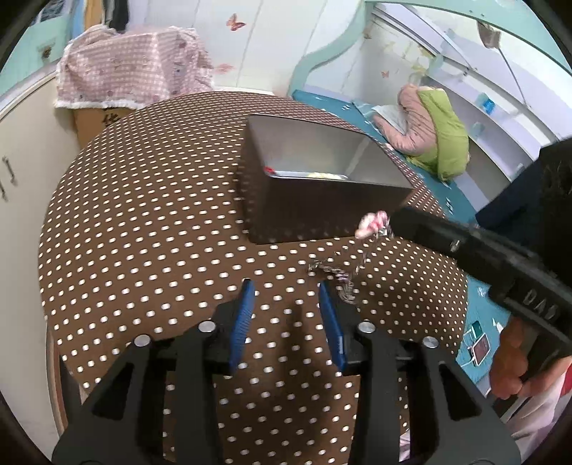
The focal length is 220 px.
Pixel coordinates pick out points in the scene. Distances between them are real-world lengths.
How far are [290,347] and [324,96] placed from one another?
1.760 m

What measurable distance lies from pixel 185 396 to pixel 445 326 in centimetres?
24.1

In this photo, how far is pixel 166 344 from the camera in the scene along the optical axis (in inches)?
2.57

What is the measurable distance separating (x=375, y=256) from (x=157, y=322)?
0.641 feet

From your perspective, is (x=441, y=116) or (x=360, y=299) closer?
(x=360, y=299)

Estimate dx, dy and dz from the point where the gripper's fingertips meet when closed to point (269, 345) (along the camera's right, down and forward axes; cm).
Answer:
(-1.1, 4.0, -0.1)

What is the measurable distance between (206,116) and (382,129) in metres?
1.367

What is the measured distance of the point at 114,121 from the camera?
645mm

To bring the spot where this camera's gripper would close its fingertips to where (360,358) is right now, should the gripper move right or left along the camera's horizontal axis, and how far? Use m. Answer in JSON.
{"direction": "right", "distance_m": 0.025}

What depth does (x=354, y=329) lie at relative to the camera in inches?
2.89

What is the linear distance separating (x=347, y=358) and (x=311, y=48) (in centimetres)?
170.8

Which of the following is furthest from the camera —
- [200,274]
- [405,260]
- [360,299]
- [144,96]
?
[144,96]

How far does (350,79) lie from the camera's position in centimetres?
137.1

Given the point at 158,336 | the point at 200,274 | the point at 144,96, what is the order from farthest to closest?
the point at 144,96, the point at 200,274, the point at 158,336

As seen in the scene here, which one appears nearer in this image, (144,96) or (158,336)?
(158,336)

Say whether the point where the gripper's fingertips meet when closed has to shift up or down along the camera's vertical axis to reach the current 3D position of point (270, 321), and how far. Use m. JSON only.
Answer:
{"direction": "down", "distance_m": 0.026}

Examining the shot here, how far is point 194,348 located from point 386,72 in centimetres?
202.2

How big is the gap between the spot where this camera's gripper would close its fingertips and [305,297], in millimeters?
34

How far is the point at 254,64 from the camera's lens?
1.184 metres

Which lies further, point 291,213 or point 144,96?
point 144,96

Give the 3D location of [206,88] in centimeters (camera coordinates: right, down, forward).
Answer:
(-46.5, -82.4, 101.7)

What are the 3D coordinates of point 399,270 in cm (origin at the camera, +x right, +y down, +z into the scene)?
(11.5, 4.1, 20.1)

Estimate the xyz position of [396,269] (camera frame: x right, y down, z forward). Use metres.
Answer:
(0.112, 0.039, 0.201)

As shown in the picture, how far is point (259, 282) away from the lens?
15.6 centimetres

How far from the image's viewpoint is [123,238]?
0.461 ft

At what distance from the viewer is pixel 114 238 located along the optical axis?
138 mm

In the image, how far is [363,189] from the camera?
153mm
